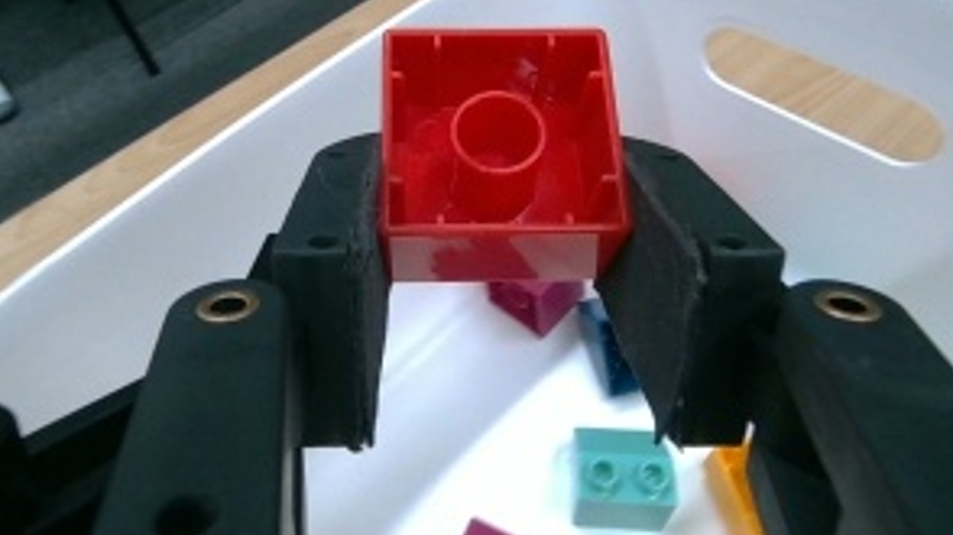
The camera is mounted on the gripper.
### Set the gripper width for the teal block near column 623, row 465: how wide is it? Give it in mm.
The teal block near column 623, row 465: about 31 mm.

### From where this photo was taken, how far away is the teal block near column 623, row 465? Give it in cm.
The camera is 23.2 cm from the teal block near column 623, row 465.

